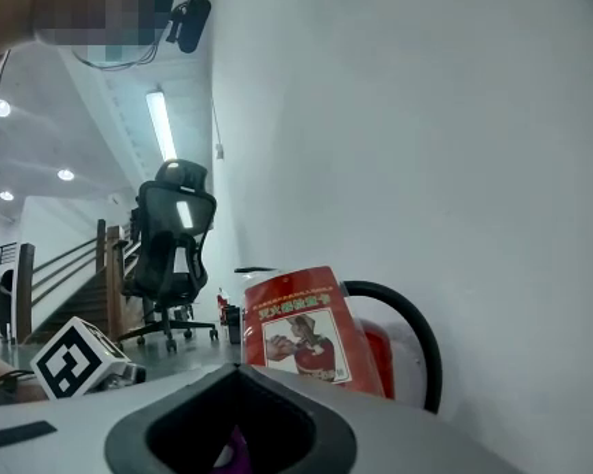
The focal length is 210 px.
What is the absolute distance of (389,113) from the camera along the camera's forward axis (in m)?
0.188

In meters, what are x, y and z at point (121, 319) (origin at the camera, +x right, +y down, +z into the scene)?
(-1.510, 0.718, 1.302)

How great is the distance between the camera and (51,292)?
1434 millimetres

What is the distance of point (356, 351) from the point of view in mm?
132

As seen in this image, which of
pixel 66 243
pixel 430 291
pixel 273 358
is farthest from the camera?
pixel 66 243

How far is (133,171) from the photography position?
2114mm

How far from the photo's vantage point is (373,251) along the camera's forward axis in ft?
0.776

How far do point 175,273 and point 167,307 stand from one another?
8.96 inches

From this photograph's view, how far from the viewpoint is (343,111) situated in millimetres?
248

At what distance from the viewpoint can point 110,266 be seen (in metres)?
1.377

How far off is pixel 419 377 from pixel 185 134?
102.06 inches

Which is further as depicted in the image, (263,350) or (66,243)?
(66,243)

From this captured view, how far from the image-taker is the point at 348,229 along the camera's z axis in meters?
0.272

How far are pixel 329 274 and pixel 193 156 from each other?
2653 millimetres

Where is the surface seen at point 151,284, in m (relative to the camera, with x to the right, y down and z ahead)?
(-0.754, 0.241, 0.892)

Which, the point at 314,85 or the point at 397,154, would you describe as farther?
the point at 314,85

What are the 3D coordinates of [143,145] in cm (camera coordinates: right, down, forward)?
(-174.2, -115.9, 195.4)

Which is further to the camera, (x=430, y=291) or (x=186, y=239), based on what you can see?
(x=186, y=239)

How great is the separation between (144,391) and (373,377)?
13.6 centimetres

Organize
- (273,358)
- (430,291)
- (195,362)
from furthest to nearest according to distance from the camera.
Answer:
(195,362) > (430,291) > (273,358)

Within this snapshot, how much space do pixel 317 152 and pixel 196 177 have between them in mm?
1001

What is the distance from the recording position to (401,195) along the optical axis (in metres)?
0.193

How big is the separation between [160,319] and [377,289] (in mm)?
1447
